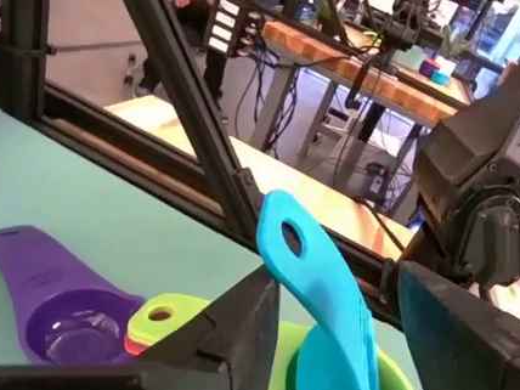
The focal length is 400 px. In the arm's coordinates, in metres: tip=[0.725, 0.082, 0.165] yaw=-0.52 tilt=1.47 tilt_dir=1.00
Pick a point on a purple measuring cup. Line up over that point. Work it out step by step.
Purple measuring cup: at (74, 310)
Spot straight below the gripper: (334, 309)
Gap right in the picture ≈ -0.093 m
Gap up in the picture ≈ 0.071 m
Picture right, in the arm's axes = (cos(yaw), sin(yaw)) = (cos(-0.52), sin(-0.52)) = (0.868, -0.497)
Picture up, in the arm's axes = (-sin(yaw), cos(yaw)) = (0.497, 0.868)
Move = gap right · picture right + gap up · picture up = -0.093 · (0.868, -0.497) + 0.071 · (0.497, 0.868) = (-0.045, 0.108) m
Goal = tip + move = (0.725, 0.082) + (-0.045, 0.108) = (0.680, 0.190) m
Length of the move = √((-0.045)² + 0.108²) = 0.117 m
Already lined up (within 0.02 m)? 0.117 ≥ 0.02, so no
